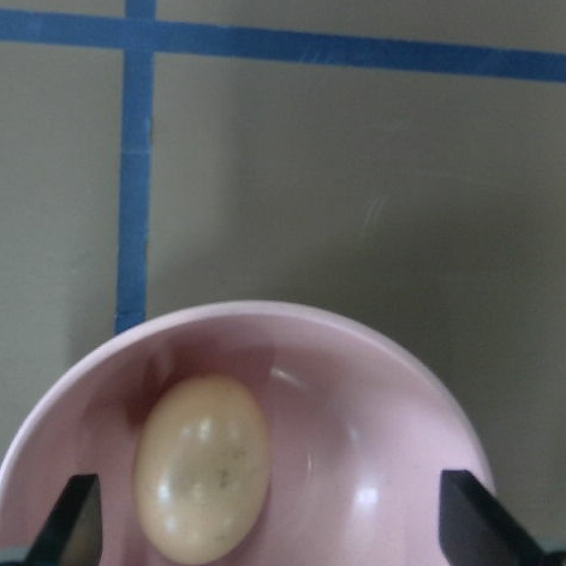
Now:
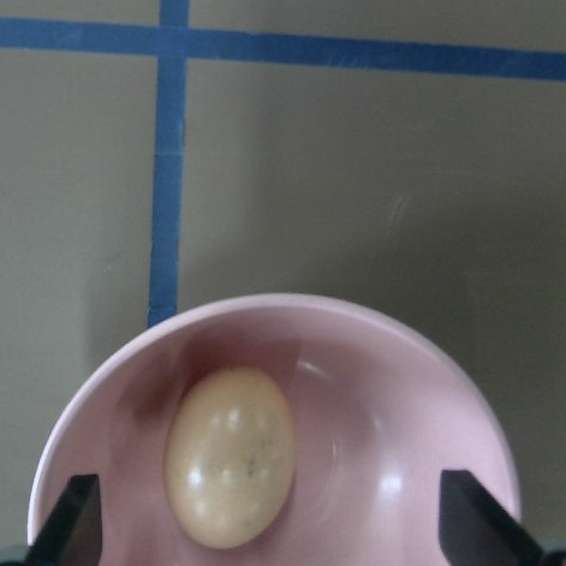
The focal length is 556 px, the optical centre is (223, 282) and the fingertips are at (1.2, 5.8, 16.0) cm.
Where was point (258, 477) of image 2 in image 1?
[231, 490]
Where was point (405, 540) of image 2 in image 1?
[382, 552]
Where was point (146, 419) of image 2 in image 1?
[114, 428]
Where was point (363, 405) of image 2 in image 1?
[339, 414]
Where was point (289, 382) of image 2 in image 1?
[262, 391]
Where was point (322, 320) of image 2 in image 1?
[299, 328]
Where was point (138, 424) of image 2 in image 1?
[107, 433]
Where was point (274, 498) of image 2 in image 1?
[248, 510]
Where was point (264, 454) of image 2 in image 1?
[237, 466]
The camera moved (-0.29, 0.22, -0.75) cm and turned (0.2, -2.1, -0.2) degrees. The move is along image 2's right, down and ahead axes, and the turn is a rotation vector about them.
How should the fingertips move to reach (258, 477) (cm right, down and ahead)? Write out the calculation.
Same point in image 1: (231, 490)
Lens distortion: small
Without the rotation = (231, 490) rotated by (-0.2, 2.1, 0.2) degrees = (251, 493)
Disparity in y = 493 - 477 = 16 px
Pixels from centre = 493 - 282 = 211 px
Depth = (focal length * move down - pixels from centre * move ahead) / disparity = (556 * 0.22 - 211 * (-0.75)) / 16 = (122.32 - (-158.25)) / 16 = 280.57 / 16 = 17.5 cm
Right of the camera = (x - centre x) * depth / focal length = (258 - 223) * 17.5 / 556 = 1.1 cm
Down from the camera = (y - centre y) * depth / focal length = (477 - 282) * 17.5 / 556 = 6.1 cm
From the fingertips = (right, down, depth) - fingertips = (1.1, 6.1, 17.5) - (1.2, 5.8, 16.0) = (-0.1, 0.3, 1.5) cm
Would closing now pinch that exact spot? maybe
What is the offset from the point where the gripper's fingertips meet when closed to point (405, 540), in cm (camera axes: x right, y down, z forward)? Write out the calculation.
Same point in image 1: (382, 552)
Lens distortion: small
Without the rotation = (382, 552) rotated by (-0.2, 2.1, 0.2) degrees = (404, 558)
Disparity in y = 558 - 540 = 18 px
Pixels from centre = 558 - 282 = 276 px
Depth = (focal length * move down - pixels from centre * move ahead) / disparity = (556 * 0.22 - 276 * (-0.75)) / 18 = (122.32 - (-207)) / 18 = 329.32 / 18 = 18.3 cm
Right of the camera = (x - centre x) * depth / focal length = (405 - 223) * 18.3 / 556 = 6.0 cm
Down from the camera = (y - centre y) * depth / focal length = (540 - 282) * 18.3 / 556 = 8.5 cm
From the fingertips = (right, down, depth) - fingertips = (6.0, 8.5, 18.3) - (1.2, 5.8, 16.0) = (4.8, 2.7, 2.3) cm
Would closing now pinch that exact spot? no
